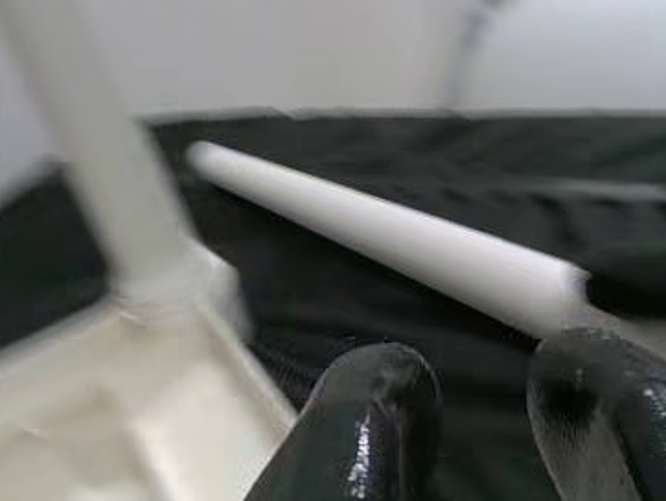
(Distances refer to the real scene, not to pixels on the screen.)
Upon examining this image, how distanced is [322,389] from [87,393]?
0.258 meters

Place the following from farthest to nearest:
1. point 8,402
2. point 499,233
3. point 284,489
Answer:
point 499,233
point 8,402
point 284,489

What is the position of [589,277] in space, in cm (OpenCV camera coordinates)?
(10.0, 1.0, 28.0)

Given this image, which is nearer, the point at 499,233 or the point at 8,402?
the point at 8,402

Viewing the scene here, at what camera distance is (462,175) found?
1.548 feet

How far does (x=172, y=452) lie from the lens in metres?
0.296

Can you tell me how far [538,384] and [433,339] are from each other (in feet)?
0.777

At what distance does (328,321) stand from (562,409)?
0.282 meters

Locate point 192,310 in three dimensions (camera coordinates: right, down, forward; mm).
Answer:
(-61, 27, 339)

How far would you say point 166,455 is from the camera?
29.4cm

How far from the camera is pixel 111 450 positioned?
305mm

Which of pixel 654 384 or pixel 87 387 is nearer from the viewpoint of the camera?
pixel 654 384

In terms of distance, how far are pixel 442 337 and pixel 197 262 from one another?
120 millimetres

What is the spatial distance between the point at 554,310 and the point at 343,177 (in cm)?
24.3

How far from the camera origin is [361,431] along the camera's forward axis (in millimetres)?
70

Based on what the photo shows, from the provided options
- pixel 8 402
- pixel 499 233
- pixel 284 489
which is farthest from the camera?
pixel 499 233

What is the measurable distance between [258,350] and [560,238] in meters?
0.164

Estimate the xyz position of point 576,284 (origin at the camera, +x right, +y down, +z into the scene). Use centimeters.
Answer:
(9.9, 1.3, 29.0)

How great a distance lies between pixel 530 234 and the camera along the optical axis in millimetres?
392

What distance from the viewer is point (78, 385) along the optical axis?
0.317 metres

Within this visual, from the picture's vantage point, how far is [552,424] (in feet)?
0.302

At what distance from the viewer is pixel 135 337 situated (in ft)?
1.080
